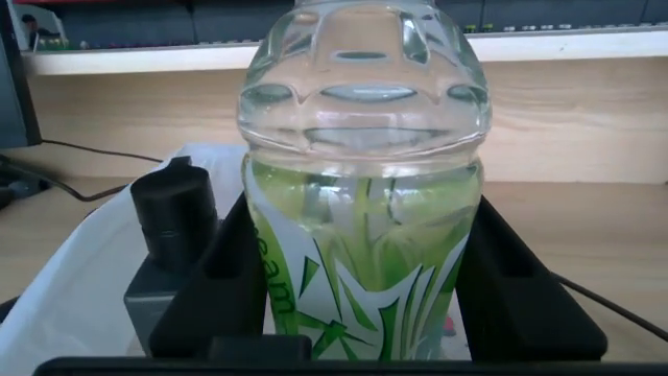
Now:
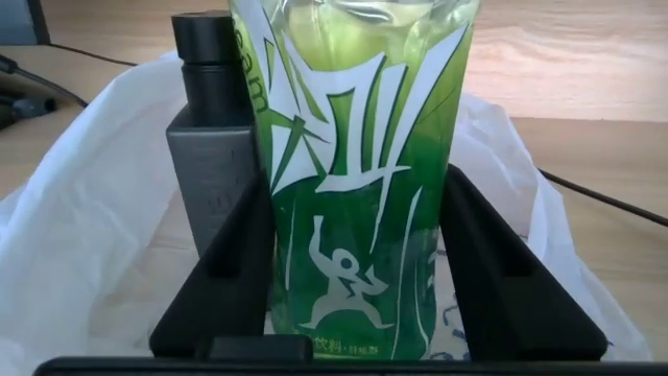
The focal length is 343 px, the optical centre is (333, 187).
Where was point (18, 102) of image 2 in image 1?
[12, 185]
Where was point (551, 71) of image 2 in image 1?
[523, 139]
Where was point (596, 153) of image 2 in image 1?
[569, 223]
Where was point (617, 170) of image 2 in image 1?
[589, 245]
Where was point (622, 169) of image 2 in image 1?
[594, 243]
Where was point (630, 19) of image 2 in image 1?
[590, 92]
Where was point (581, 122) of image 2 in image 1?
[556, 186]
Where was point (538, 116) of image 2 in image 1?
[515, 180]
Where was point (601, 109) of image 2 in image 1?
[575, 171]
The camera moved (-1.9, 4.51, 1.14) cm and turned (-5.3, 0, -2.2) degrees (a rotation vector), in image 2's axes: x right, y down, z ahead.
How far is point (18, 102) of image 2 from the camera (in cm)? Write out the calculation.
In image 1: (12, 185)
Lens distortion: small
With the camera's turn undone = (12, 185) rotated by (5.3, 0, 2.2) degrees = (11, 141)
Disparity in y = 141 - 102 = 39 px
Pixels from centre = 141 - 187 = -46 px
Depth = (focal length * move down - pixels from centre * move ahead) / disparity = (343 * 4.51 - (-46) * 1.14) / 39 = (1546.93 - (-52.44)) / 39 = 1599.37 / 39 = 41.0 cm
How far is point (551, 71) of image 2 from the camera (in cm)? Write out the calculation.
In image 1: (523, 139)
Lens distortion: small
With the camera's turn undone = (523, 139) rotated by (5.3, 0, 2.2) degrees = (528, 114)
Disparity in y = 114 - 71 = 43 px
Pixels from centre = 114 - 187 = -73 px
Depth = (focal length * move down - pixels from centre * move ahead) / disparity = (343 * 4.51 - (-73) * 1.14) / 43 = (1546.93 - (-83.22)) / 43 = 1630.15 / 43 = 37.9 cm
